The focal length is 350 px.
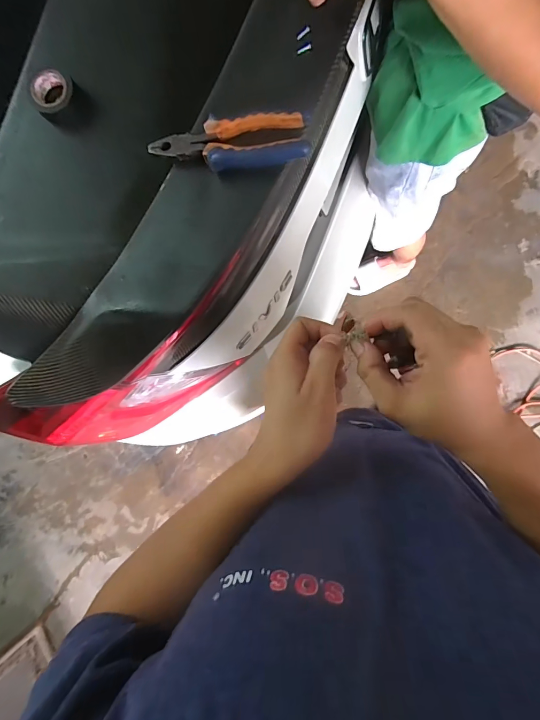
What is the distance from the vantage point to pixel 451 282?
4.530 ft

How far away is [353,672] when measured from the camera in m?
0.17

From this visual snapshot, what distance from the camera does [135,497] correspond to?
1436mm

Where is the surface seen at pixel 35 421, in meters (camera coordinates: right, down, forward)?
(-0.435, 0.115, 0.656)

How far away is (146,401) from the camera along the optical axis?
2.106 ft

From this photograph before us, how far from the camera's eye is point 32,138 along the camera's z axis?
1.476ft

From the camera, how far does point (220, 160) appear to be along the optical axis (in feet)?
1.24

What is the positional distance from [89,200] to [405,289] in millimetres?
1219

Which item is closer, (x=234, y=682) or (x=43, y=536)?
(x=234, y=682)

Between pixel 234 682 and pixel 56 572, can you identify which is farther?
pixel 56 572

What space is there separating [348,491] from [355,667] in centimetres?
14.6

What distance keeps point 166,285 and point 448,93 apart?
0.48 meters

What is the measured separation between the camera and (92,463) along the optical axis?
1507 mm

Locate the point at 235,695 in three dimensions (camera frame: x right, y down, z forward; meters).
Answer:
(-0.016, 0.160, 0.168)

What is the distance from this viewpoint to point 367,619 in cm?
19.5

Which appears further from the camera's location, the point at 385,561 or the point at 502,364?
the point at 502,364

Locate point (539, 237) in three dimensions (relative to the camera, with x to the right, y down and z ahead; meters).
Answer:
(1.019, -0.462, 1.338)

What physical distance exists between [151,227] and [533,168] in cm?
157.5

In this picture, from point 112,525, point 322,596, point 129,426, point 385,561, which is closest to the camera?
point 322,596

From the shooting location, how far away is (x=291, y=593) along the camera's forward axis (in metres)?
0.21

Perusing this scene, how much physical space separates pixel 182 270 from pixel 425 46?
44.2 cm

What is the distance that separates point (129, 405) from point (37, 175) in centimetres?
36.1

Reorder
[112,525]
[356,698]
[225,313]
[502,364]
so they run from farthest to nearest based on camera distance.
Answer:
[112,525]
[502,364]
[225,313]
[356,698]
